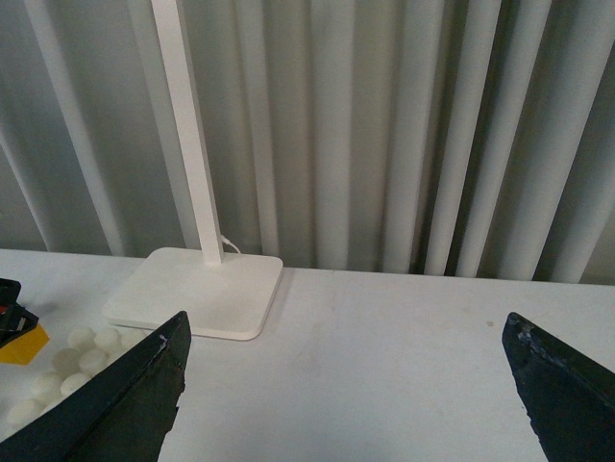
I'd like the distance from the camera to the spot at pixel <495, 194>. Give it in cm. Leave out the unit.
52.1
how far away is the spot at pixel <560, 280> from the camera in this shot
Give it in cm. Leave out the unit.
59.1
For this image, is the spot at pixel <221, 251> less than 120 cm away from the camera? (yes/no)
Yes
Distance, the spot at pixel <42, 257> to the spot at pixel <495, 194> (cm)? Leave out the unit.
72.9
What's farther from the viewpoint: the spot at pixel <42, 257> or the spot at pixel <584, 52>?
spot at pixel <42, 257>
